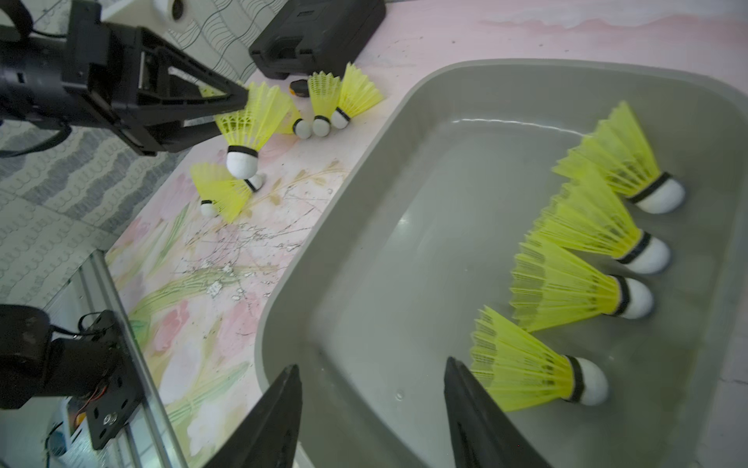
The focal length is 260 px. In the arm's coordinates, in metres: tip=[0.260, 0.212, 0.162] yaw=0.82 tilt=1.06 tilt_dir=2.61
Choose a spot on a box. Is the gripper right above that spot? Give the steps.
Box: pixel (405, 263)
Where the gripper would land: (435, 392)
Gap right in the image ≈ -0.017 m
Gap up in the image ≈ 0.106 m
Image right, in the arm's axes = (cos(yaw), sin(yaw)) = (cos(0.82), sin(0.82)) = (0.682, 0.731)
Image up, in the arm's axes = (-sin(yaw), cos(yaw)) = (-0.731, 0.682)
Move = gap right · image right + gap up · image up = -0.017 · (0.682, 0.731) + 0.106 · (-0.731, 0.682) = (-0.089, 0.060) m
New position = tip + move = (0.260, 0.212) + (-0.089, 0.060) = (0.171, 0.272) m
Distance to move = √((-0.089)² + 0.060²) = 0.107 m
Lined up (within 0.02 m)? 0.107 ≥ 0.02, so no
